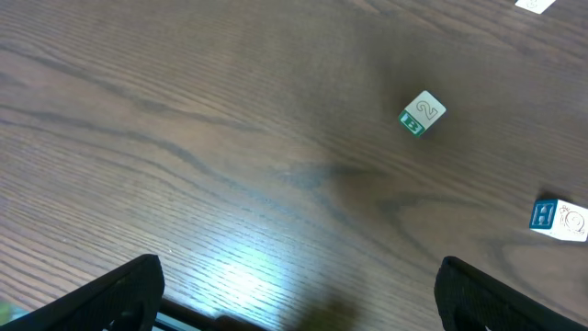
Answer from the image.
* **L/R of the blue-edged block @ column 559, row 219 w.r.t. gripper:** right
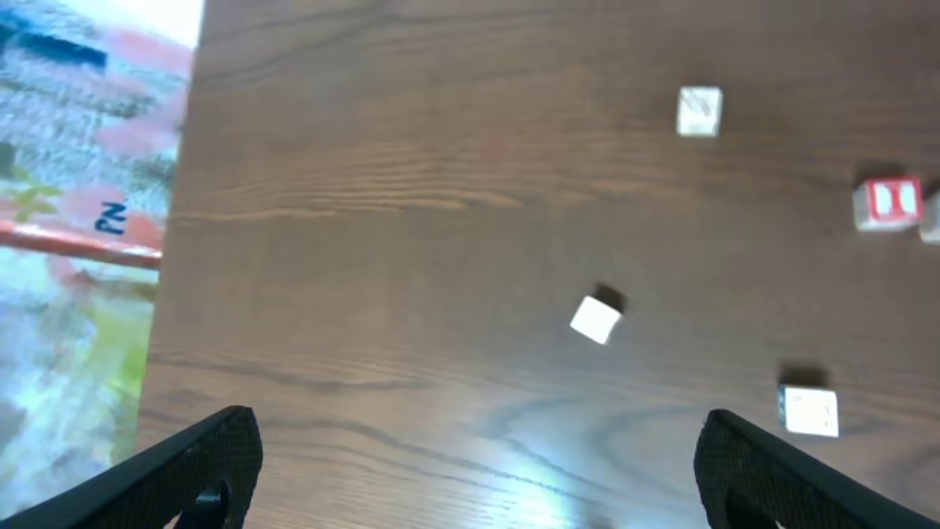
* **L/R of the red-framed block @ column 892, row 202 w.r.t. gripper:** right
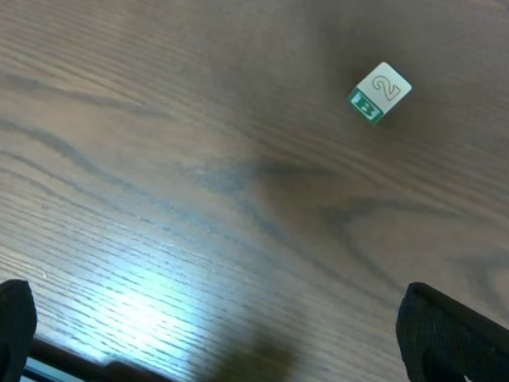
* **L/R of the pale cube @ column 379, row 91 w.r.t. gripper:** right
